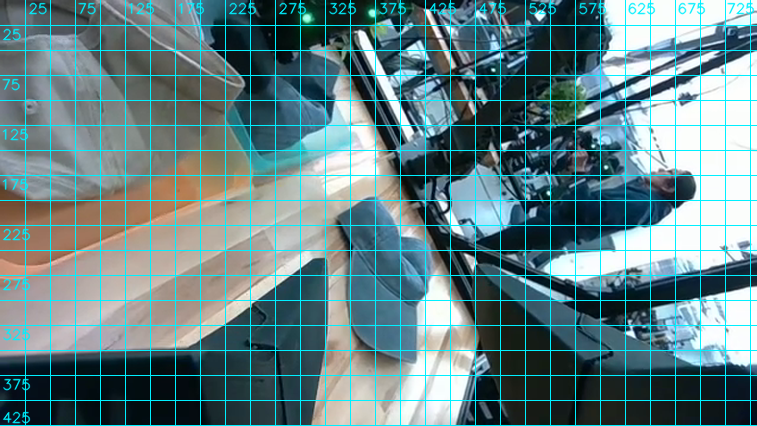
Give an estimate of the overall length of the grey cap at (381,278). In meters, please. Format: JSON {"estimate_m": 0.218}
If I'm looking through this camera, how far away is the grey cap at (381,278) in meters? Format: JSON {"estimate_m": 0.517}
